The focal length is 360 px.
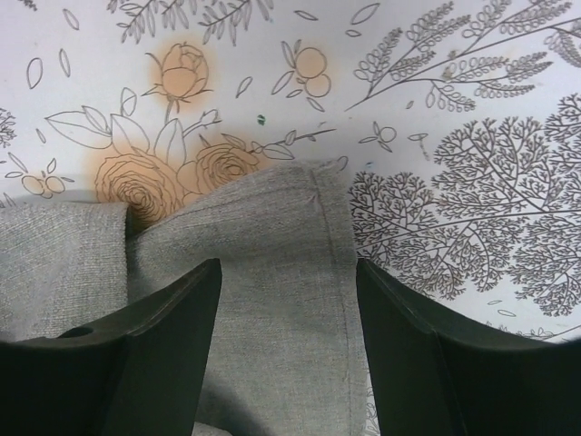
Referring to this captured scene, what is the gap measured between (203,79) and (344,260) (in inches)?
3.62

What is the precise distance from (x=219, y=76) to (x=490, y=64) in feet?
0.293

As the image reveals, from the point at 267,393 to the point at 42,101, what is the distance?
0.189 meters

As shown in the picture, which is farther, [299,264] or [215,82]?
[299,264]

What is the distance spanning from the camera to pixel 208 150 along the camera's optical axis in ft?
0.451

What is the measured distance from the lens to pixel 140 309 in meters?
0.092

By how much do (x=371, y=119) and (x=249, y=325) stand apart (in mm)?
119

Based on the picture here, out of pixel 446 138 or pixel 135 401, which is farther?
pixel 446 138

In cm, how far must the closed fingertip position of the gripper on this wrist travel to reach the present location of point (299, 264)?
1.3

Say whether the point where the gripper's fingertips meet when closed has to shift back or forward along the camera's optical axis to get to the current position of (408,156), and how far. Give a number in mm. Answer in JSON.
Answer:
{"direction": "back", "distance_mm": 18}

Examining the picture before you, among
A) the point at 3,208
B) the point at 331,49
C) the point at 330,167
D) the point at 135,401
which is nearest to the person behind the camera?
the point at 135,401

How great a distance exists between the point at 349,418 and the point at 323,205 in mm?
152

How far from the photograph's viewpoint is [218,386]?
217mm

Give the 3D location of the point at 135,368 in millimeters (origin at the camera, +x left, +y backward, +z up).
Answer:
(31, -71, -29)

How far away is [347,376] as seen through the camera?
200 mm

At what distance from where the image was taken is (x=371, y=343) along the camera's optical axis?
0.123m

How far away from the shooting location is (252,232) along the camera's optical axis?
15.0 centimetres

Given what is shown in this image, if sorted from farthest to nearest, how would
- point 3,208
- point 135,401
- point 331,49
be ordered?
point 3,208 > point 331,49 > point 135,401

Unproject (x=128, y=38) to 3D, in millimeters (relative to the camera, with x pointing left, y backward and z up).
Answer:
(55, -119, 62)

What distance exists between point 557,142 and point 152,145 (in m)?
0.148

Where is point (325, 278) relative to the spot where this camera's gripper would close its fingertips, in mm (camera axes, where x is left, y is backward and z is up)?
(-17, -15, -7)

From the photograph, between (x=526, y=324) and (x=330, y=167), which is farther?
(x=526, y=324)

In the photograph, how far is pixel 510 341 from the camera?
6.7 centimetres

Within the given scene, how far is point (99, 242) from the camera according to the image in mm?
147

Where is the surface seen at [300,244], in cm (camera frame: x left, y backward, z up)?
(-0.4, -15.5, -1.0)

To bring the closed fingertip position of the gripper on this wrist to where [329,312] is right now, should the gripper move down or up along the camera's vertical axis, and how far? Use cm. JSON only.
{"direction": "down", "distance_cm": 2.5}

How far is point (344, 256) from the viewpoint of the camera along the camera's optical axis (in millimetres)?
156
